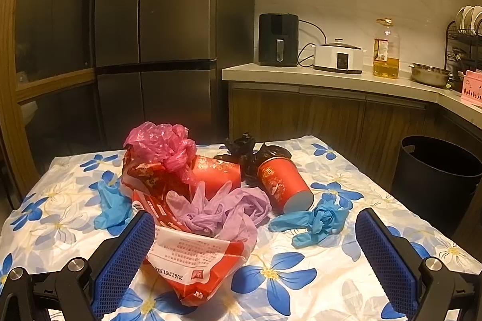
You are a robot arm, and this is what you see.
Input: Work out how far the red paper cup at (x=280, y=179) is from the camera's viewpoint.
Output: 36.8 cm
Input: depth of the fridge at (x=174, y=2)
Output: 86.3 cm
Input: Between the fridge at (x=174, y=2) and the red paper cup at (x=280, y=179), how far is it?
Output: 89.3 cm
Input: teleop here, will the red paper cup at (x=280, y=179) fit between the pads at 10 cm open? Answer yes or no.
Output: yes
